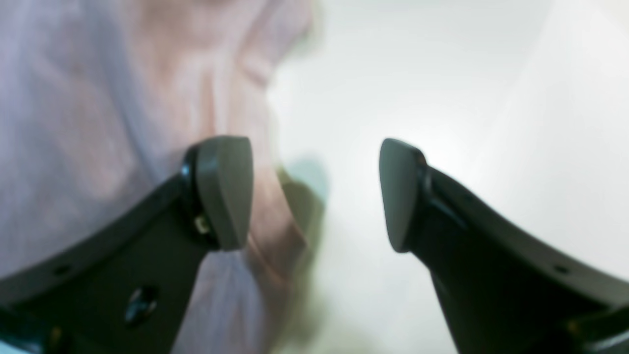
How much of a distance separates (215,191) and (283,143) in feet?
0.223

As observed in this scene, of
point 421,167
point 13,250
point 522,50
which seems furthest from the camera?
point 522,50

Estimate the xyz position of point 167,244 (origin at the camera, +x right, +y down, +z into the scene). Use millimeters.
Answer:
(-40, 18, 73)

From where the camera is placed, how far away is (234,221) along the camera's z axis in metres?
0.088

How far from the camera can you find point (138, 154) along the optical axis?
0.129m

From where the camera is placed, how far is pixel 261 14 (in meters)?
0.145

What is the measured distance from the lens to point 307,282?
14.0cm

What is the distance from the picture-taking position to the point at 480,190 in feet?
0.515

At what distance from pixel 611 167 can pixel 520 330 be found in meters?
0.199

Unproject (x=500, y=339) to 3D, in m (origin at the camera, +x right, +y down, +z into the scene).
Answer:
(0.040, 0.035, 0.058)

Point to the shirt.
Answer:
(98, 98)

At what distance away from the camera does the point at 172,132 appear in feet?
0.428

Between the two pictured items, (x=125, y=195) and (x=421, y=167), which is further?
(x=125, y=195)

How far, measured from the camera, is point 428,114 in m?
0.156

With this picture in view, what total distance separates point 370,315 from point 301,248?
5.2cm

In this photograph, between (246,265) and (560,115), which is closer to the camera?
(246,265)

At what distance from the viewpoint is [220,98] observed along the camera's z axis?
0.140m

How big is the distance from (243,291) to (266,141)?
7.7 cm
